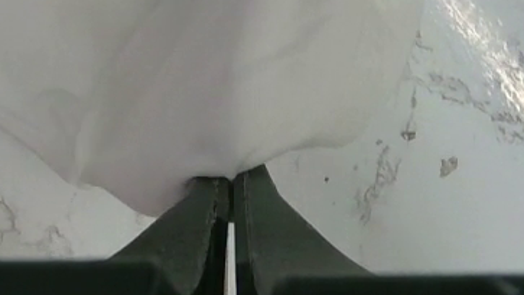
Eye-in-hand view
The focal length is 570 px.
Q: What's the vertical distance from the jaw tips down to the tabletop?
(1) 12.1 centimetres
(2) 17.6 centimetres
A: (1)
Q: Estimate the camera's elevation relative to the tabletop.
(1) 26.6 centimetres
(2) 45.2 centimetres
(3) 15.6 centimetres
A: (1)
